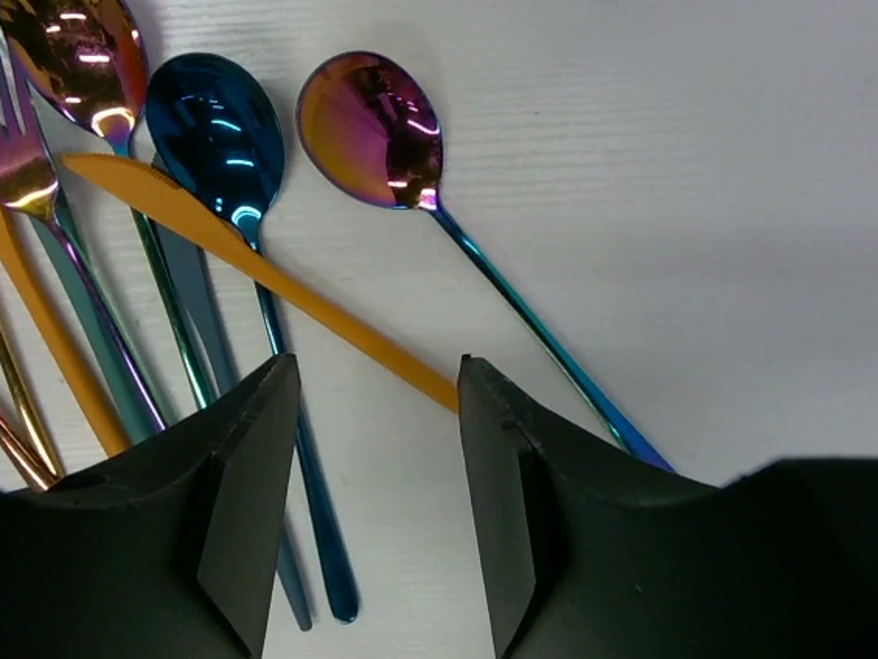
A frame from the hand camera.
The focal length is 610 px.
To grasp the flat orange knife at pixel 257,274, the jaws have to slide left.
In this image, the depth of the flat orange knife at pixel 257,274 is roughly 0.20 metres.
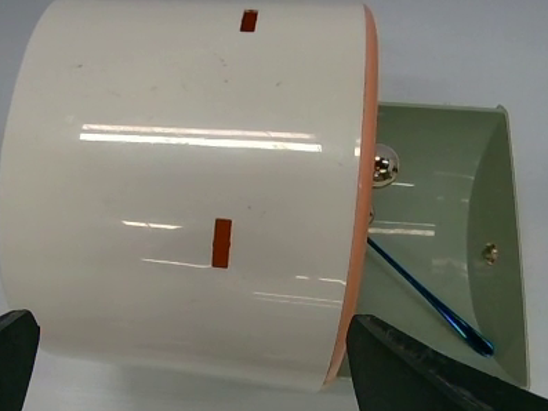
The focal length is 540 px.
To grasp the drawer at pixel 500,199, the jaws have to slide right.
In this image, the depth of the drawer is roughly 0.42 metres.
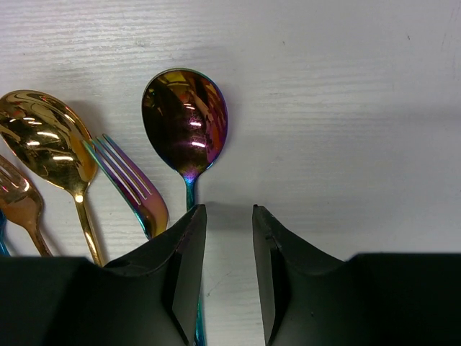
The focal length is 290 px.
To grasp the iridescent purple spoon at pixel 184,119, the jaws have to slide left.
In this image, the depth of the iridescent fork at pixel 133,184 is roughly 0.14 metres.
